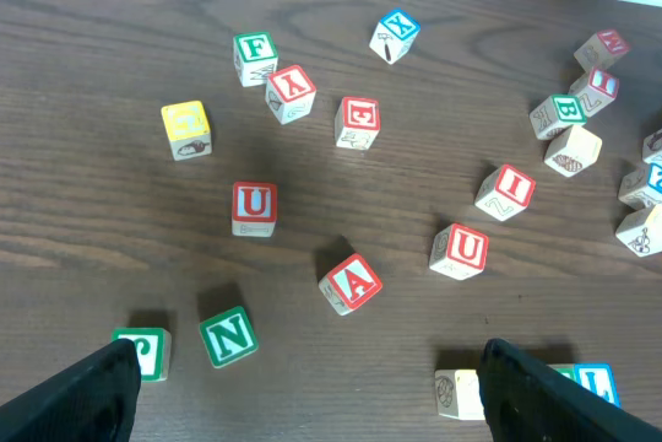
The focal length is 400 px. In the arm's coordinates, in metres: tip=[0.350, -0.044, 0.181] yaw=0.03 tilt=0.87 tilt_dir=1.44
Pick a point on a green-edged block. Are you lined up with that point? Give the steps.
Green-edged block: at (227, 332)
Going straight down, the gripper lands at: (250, 378)
Error right in the image ~ -0.018 m
Error up in the image ~ 0.026 m
Image right, in the arm's axes = (cos(yaw), sin(yaw)) = (cos(0.03), sin(0.03)) = (1.000, 0.030)
Image up, in the arm's axes = (-sin(yaw), cos(yaw)) = (-0.030, 1.000)
Move = error right * image right + error up * image up = -0.018 * (1.000, 0.030) + 0.026 * (-0.030, 1.000) = (-0.019, 0.025) m
Goal = tip + move = (0.350, -0.044) + (-0.019, 0.025) = (0.331, -0.019) m
Length of the move = sqrt((-0.019)**2 + 0.025**2) = 0.031 m
Lined up (within 0.02 m)? 0.031 >= 0.02, so no
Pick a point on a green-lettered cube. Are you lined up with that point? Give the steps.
Green-lettered cube: at (560, 114)
Going straight down, the gripper lands at: (250, 378)
Error right in the image ~ 0.265 m
Error up in the image ~ 0.226 m
Image right, in the arm's axes = (cos(yaw), sin(yaw)) = (cos(0.03), sin(0.03)) = (1.000, 0.030)
Image up, in the arm's axes = (-sin(yaw), cos(yaw)) = (-0.030, 1.000)
Move = error right * image right + error up * image up = 0.265 * (1.000, 0.030) + 0.226 * (-0.030, 1.000) = (0.258, 0.234) m
Goal = tip + move = (0.350, -0.044) + (0.258, 0.234) = (0.608, 0.190) m
Length of the move = sqrt(0.258**2 + 0.234**2) = 0.348 m
Lined up (within 0.02 m)? 0.348 >= 0.02, so no
